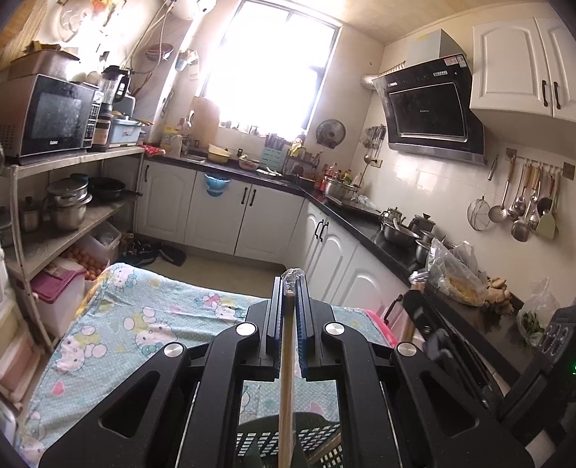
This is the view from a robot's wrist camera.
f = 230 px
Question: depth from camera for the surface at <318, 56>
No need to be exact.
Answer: roughly 1.9 metres

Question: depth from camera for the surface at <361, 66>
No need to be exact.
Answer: roughly 1.9 metres

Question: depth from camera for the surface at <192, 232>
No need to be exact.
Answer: roughly 1.7 metres

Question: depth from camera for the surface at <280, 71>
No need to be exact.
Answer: roughly 1.9 metres

